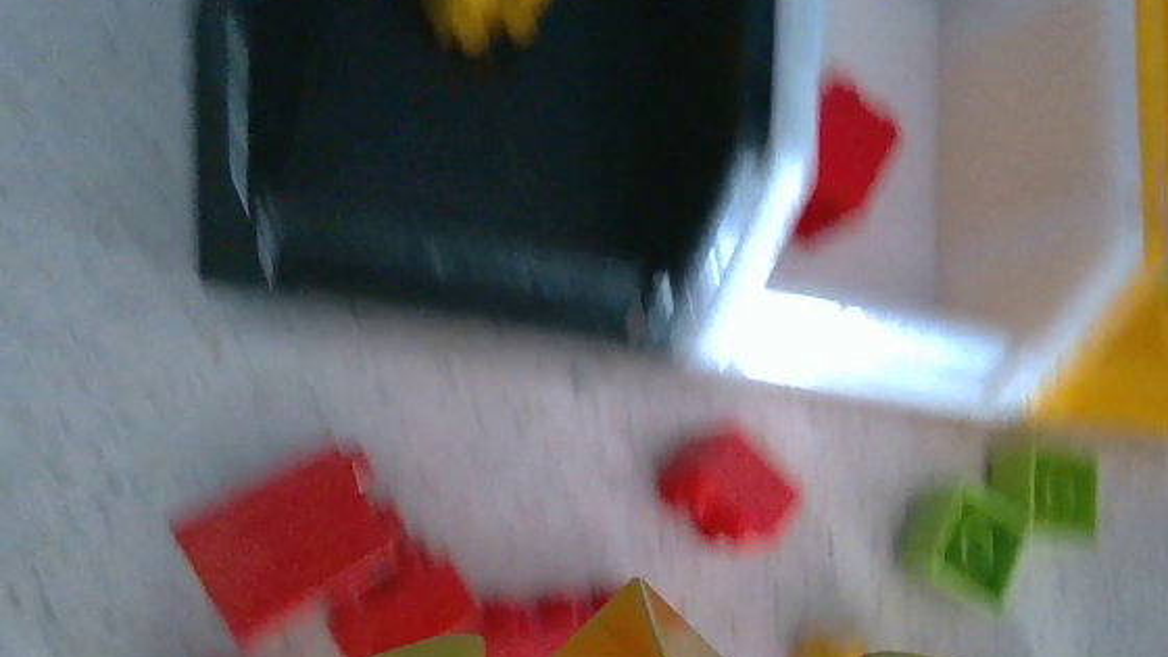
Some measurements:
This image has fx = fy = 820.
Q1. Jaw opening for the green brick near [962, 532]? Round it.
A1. around 4 cm

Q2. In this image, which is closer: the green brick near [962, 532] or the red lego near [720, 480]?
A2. the red lego

